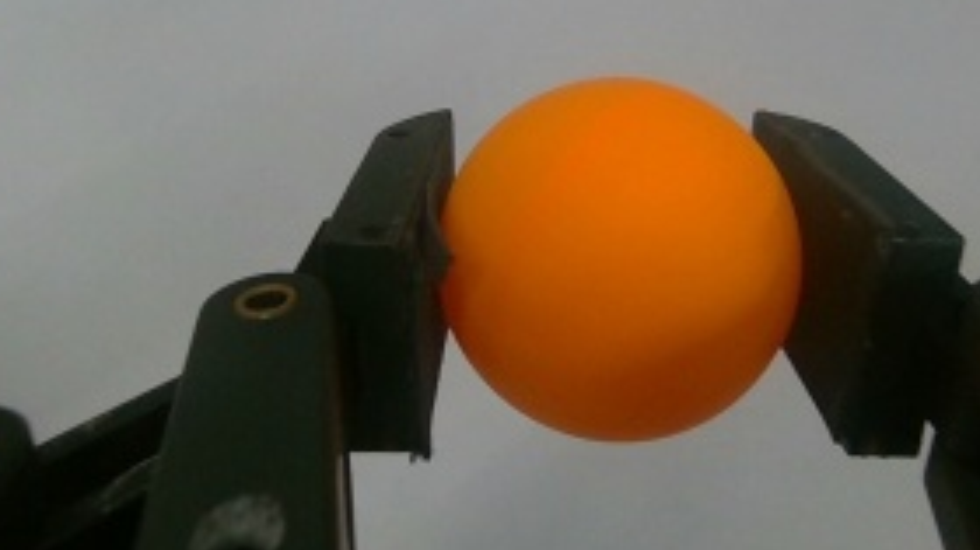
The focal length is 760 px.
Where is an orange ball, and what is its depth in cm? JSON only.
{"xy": [621, 225], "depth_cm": 8.0}
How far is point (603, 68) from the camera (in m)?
0.275
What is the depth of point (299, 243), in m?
0.233
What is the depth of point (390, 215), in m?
0.081
